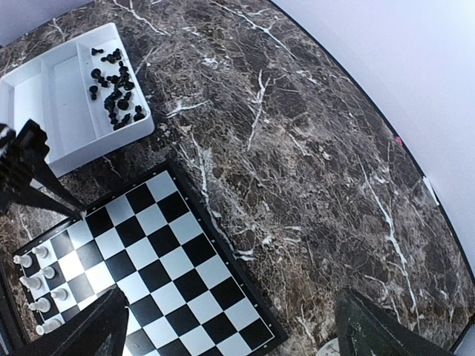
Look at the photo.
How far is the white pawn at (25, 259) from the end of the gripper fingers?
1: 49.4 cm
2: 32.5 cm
2
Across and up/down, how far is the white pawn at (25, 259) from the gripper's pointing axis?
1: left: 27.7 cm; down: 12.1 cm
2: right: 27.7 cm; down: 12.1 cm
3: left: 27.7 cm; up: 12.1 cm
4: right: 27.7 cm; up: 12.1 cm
1
